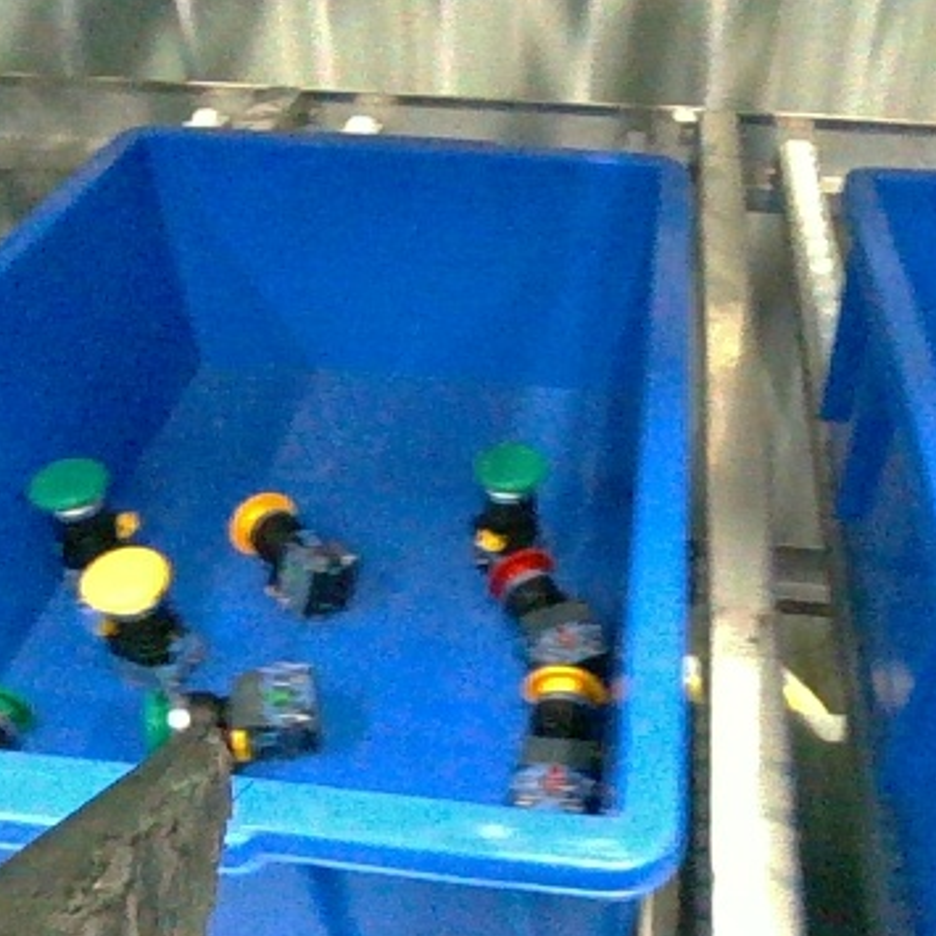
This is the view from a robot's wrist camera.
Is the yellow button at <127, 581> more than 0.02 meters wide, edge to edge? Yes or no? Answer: yes
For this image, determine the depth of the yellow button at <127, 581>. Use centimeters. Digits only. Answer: 48.5
